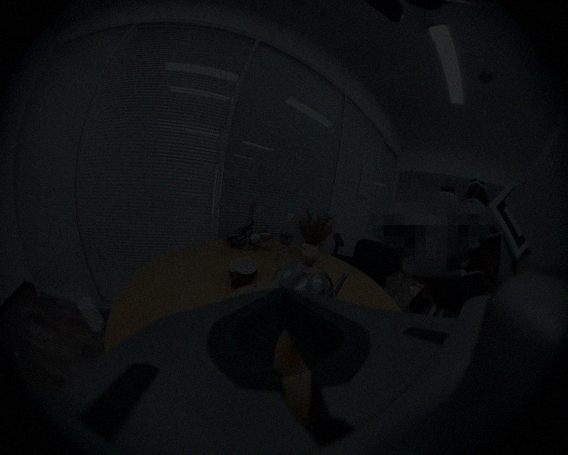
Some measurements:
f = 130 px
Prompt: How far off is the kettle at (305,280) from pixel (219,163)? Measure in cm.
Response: approx. 88.1 centimetres

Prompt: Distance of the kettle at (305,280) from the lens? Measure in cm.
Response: approx. 19.1 centimetres

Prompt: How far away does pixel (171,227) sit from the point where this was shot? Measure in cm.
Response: approx. 71.4 centimetres

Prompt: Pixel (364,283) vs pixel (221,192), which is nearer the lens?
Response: pixel (364,283)

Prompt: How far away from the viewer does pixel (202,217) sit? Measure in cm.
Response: approx. 81.1 centimetres

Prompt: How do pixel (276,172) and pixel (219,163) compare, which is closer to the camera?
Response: pixel (219,163)

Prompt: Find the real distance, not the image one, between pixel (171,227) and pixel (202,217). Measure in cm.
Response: approx. 21.9 centimetres

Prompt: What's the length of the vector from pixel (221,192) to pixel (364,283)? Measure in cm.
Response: approx. 96.7 centimetres

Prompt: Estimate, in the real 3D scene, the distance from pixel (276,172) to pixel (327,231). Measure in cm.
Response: approx. 60.3 centimetres

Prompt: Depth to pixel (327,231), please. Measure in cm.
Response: approx. 67.8 centimetres

